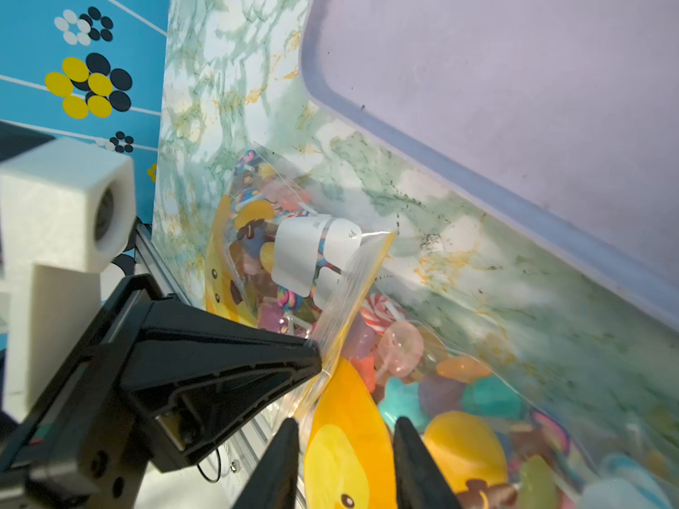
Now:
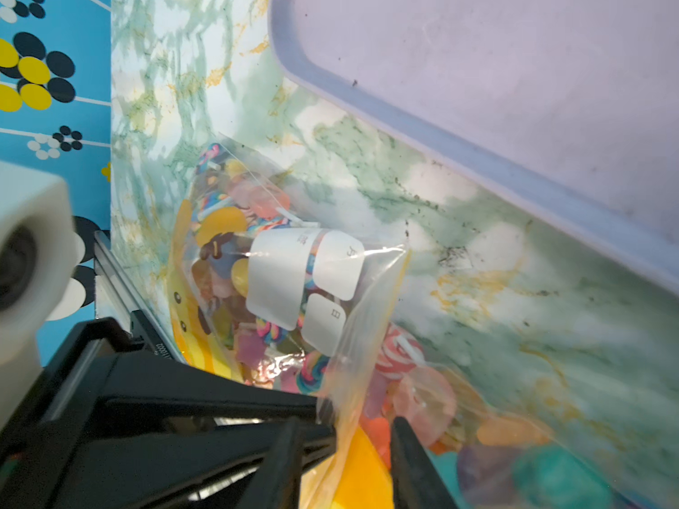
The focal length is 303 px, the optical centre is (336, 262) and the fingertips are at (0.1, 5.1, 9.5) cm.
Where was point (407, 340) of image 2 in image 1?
[393, 306]
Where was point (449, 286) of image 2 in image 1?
[427, 264]
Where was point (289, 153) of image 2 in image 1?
[310, 160]
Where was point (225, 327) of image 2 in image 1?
[251, 301]
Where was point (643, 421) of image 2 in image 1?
[556, 361]
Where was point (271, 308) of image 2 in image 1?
[291, 276]
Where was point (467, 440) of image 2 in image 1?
[428, 373]
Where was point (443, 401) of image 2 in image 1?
[413, 344]
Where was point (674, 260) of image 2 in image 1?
[573, 242]
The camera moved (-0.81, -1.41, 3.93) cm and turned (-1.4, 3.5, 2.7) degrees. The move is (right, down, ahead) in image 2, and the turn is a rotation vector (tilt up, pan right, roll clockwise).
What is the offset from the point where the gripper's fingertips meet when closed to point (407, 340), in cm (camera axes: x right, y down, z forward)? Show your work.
In image 1: (393, 306)
Lens distortion: small
With the camera's turn undone = (393, 306) rotated by (1.4, -3.5, -2.7) degrees = (376, 296)
Parallax in y = 296 - 340 = -44 px
Pixels from centre = 296 - 262 = 34 px
Depth = (focal length * move down - pixels from centre * move ahead) / parallax = (303 * (-1.41) - 34 * 3.93) / (-44) = (-427.23 - 133.62) / (-44) = -560.85 / (-44) = 12.7 cm
Right of the camera: about 3.0 cm
Down from the camera: about 3.1 cm
Offset = (right, down, depth) - fingertips = (3.0, 3.1, 12.7) - (0.1, 5.1, 9.5) = (2.9, -2.0, 3.2) cm
If I closed now, would that point be between the fingertips? no
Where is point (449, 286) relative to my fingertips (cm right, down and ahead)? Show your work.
In image 1: (427, 264)
Lens distortion: small
With the camera's turn undone = (427, 264) rotated by (1.4, -3.5, -2.7) degrees = (407, 253)
Parallax in x = 407 - 449 = -42 px
Pixels from centre = 407 - 336 = 71 px
Depth = (focal length * move right - pixels from centre * move ahead) / parallax = (303 * (-0.81) - 71 * 3.93) / (-42) = (-245.43 - 279.03) / (-42) = -524.46 / (-42) = 12.5 cm
Right of the camera = (x - centre x) * depth / focal length = (449 - 336) * 12.5 / 303 = 4.7 cm
Down from the camera = (y - centre y) * depth / focal length = (286 - 262) * 12.5 / 303 = 1.0 cm
Offset = (right, down, depth) - fingertips = (4.7, 1.0, 12.5) - (0.1, 5.1, 9.5) = (4.6, -4.1, 3.0) cm
If I closed now, would that point be between the fingertips? no
